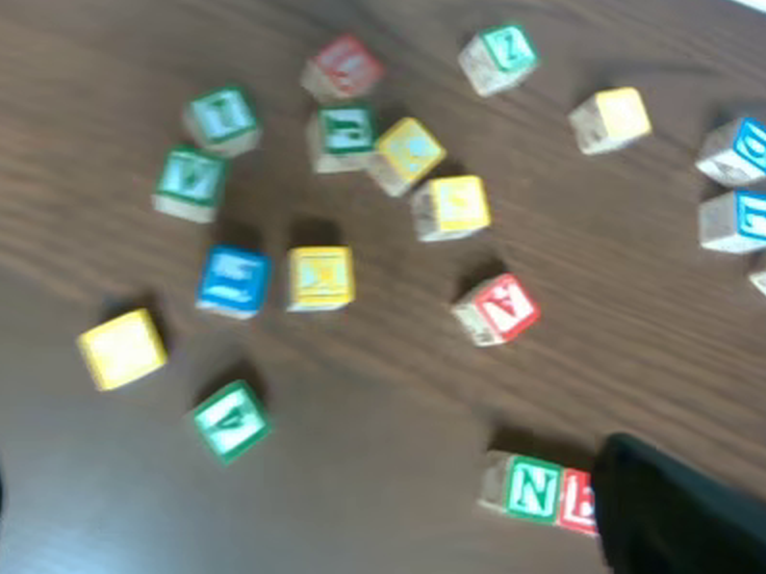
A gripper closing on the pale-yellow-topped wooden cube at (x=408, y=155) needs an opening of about 4.1 centimeters.
